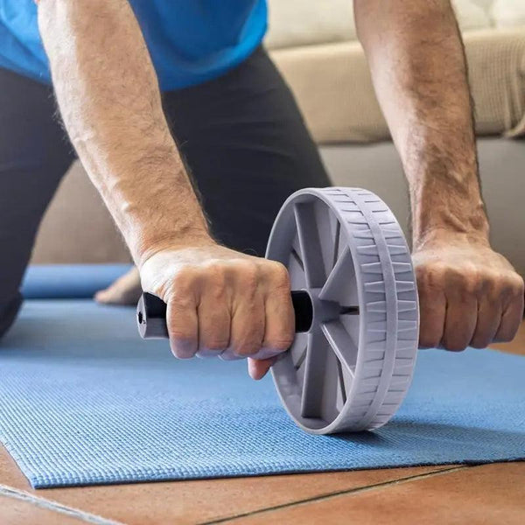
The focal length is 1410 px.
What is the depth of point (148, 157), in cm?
104.9
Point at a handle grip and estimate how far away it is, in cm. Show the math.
Location: (159, 309)
Edges: (136, 318), (311, 309)
Apparent span = √((311 - 136)² + (318 - 309)²) = 175 px
Actual span ≈ 12.1 cm
Distance = focal length × actual span / apparent span = 1410 × 12.1 / 175 = 97.5 cm
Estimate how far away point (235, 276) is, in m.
0.960
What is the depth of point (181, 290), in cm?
95.2
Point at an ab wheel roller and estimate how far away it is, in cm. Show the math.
Location: (337, 311)
Edges: (332, 187), (345, 431)
Apparent span = √((345 - 332)² + (431 - 187)²) = 244 px
Actual span ≈ 17.4 cm
Distance = focal length × actual span / apparent span = 1410 × 17.4 / 244 = 100.5 cm
